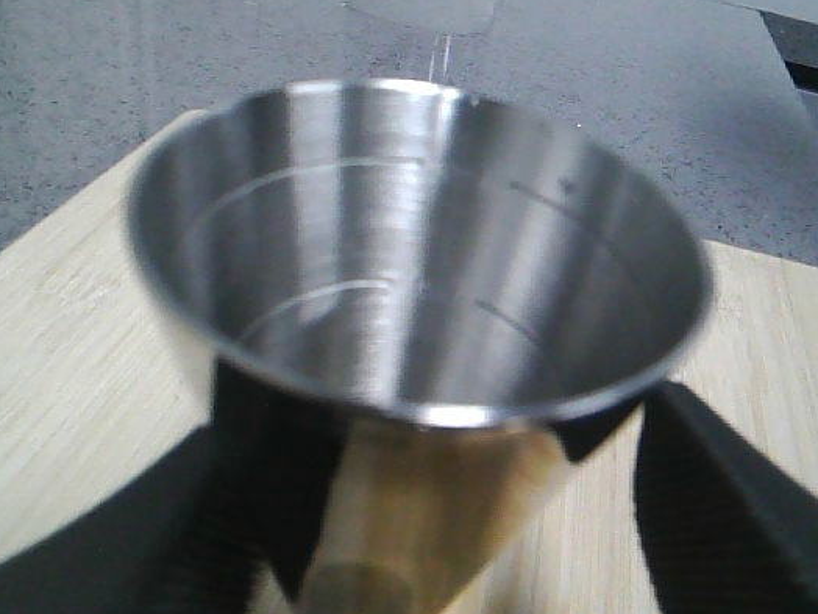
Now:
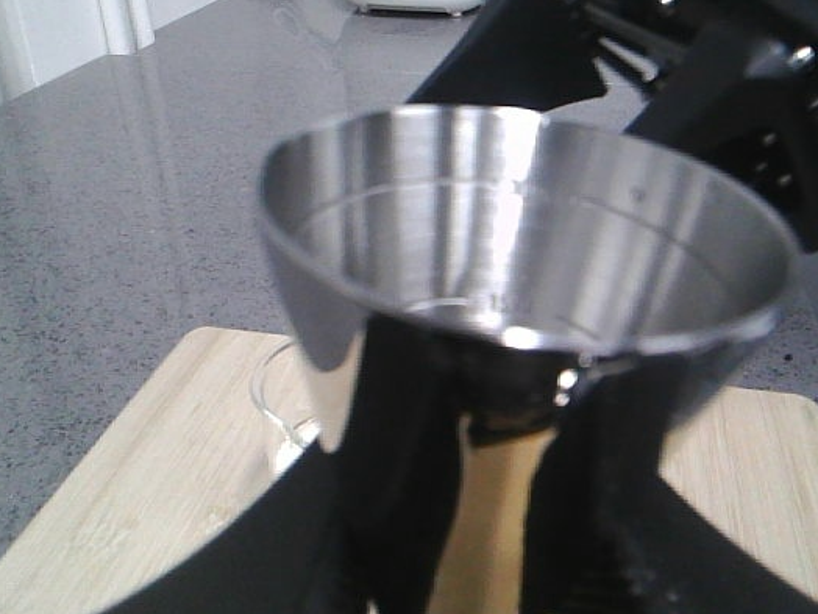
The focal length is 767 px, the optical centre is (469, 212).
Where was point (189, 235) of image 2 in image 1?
[184, 32]
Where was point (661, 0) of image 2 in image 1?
out of view
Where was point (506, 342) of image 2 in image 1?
moved
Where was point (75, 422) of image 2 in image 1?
[43, 184]
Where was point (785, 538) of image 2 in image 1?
out of view
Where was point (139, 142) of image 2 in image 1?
out of view
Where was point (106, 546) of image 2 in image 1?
[82, 299]
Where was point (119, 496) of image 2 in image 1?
[99, 253]
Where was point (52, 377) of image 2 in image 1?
[18, 136]
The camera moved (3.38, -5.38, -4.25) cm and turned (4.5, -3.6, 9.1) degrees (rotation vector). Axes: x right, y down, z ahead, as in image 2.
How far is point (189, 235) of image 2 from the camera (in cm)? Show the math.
Same point in image 1: (184, 32)
Lens distortion: small
Without the rotation = (184, 32) rotated by (-4.5, 3.6, -9.1) degrees = (222, 139)
Disparity in y = 139 - 235 = -96 px
Pixels from centre = 139 - 212 = -73 px
Depth = (focal length * move down - pixels from centre * move ahead) / disparity = (767 * (-5.38) - (-73) * (-4.25)) / (-96) = (-4126.46 - 310.25) / (-96) = -4436.71 / (-96) = 46.2 cm
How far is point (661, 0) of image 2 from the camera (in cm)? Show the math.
Same point in image 1: out of view, so can't triangulate
Depth by eye ~ 21.5 cm
